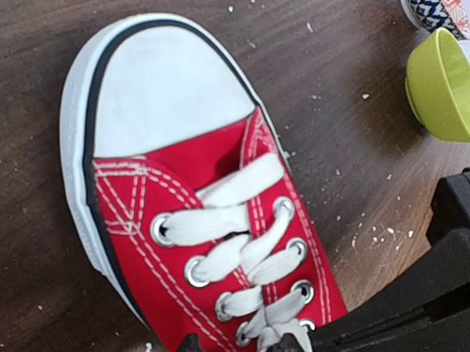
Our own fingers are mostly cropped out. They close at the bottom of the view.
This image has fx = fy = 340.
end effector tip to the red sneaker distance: 0.043m
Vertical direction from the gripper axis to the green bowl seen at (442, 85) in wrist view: up
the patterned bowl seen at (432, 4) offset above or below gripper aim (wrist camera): up by 0.126m
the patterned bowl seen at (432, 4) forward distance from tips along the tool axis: 0.269m
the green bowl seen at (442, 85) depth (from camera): 0.237m
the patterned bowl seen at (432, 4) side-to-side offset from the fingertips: right by 0.197m
